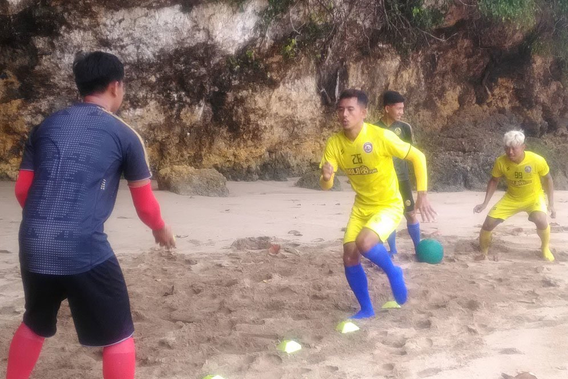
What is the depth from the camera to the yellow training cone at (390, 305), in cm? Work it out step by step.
Opposite edges: (381, 307), (400, 305)
Physical size across the line of sight ≈ 15.3 cm
Size in the image = √((400 − 381)² + (307 − 305)²) = 19 px
Focal length ≈ 540 px
Distance = focal length × physical size / size in the image = 540 × 15.3 / 19 = 434.8 cm
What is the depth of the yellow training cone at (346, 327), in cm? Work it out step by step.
Opposite edges: (336, 329), (357, 325)
Physical size across the line of sight ≈ 14.8 cm
Size in the image = √((357 − 336)² + (329 − 325)²) = 21 px
Distance = focal length × physical size / size in the image = 540 × 14.8 / 21 = 380.6 cm
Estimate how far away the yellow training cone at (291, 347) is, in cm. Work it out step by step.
Opposite edges: (278, 347), (301, 346)
Physical size across the line of sight ≈ 15.5 cm
Size in the image = √((301 − 278)² + (347 − 346)²) = 23 px
Distance = focal length × physical size / size in the image = 540 × 15.5 / 23 = 363.9 cm
